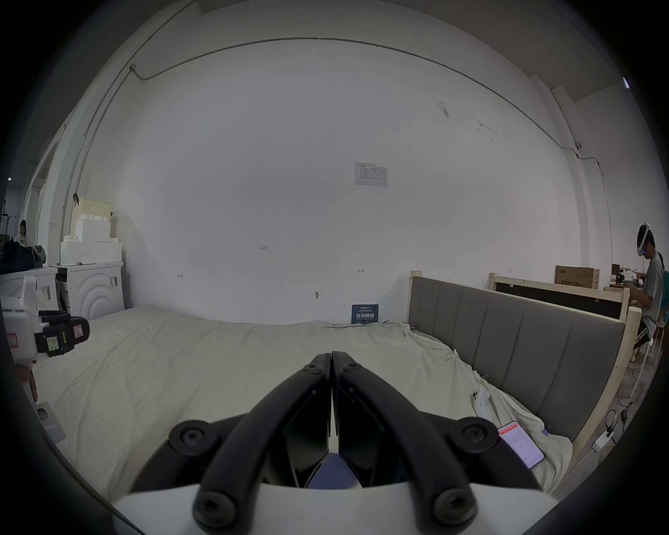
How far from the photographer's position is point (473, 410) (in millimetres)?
363

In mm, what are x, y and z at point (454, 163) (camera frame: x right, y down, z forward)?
(962, -845, 1265)

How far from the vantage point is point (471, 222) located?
1.303 m

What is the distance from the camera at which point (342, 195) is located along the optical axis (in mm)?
1196

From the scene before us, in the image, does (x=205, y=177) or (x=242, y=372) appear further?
(x=205, y=177)

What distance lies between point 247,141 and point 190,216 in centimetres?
64.7

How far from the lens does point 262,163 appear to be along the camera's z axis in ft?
3.697

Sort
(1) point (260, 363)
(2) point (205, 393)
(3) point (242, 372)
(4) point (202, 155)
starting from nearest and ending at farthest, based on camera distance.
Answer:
(2) point (205, 393) < (3) point (242, 372) < (1) point (260, 363) < (4) point (202, 155)

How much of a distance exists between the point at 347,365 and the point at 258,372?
65.4 centimetres

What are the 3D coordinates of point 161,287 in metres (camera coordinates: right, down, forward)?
(-1.288, 0.142, 1.093)

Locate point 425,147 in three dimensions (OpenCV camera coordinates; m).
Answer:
(0.695, -0.919, 1.234)

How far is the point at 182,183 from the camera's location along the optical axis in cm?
106.4

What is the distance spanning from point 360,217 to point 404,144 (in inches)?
27.18

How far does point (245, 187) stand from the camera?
1126 millimetres

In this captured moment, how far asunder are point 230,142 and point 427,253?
62.49 inches

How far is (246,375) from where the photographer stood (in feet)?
1.845

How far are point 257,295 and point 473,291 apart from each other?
1.147 meters

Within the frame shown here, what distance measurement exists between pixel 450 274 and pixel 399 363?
931 millimetres

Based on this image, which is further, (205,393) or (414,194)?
(414,194)

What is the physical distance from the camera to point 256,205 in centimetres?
114.3

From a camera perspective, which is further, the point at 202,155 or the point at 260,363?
the point at 202,155

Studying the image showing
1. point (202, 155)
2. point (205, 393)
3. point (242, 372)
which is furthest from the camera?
point (202, 155)

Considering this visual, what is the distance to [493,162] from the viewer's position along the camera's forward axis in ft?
4.295
